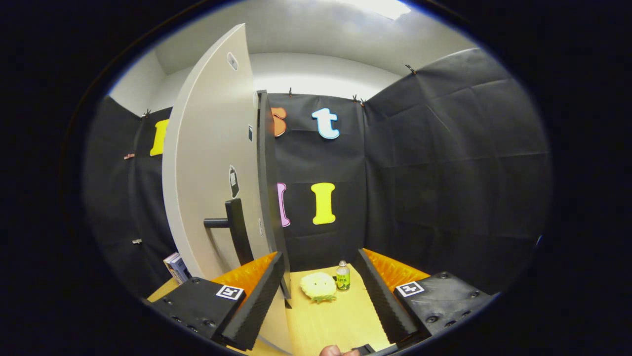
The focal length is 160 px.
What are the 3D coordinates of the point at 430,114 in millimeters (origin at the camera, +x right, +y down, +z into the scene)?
(569, -409, 615)

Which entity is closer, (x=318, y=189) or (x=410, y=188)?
(x=410, y=188)

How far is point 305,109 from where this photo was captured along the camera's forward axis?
1.074 m

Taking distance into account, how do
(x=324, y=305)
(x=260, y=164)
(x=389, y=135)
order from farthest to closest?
(x=389, y=135), (x=324, y=305), (x=260, y=164)

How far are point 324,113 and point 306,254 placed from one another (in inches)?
47.22

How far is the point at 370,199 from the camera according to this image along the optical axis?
1179mm

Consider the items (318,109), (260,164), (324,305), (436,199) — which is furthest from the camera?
(318,109)

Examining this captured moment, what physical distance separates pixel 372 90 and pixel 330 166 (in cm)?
105.5

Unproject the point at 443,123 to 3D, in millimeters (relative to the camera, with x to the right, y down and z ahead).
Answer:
(593, -333, 556)

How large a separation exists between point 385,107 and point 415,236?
0.983m

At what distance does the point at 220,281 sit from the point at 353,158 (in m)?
1.193

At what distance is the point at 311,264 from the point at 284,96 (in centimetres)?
146.3

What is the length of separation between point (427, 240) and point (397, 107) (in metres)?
0.930

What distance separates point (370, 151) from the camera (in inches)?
46.61

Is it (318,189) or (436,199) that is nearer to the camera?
(436,199)

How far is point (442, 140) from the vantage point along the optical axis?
59.0 centimetres

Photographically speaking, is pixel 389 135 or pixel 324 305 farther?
pixel 389 135

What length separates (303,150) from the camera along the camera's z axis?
1.068m

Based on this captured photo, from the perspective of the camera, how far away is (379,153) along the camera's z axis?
108.1 centimetres

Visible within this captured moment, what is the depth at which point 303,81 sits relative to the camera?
110.6 cm

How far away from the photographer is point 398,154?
0.904 metres

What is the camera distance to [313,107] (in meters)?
1.095

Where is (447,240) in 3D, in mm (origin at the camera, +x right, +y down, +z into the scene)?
(621, 311, 561)
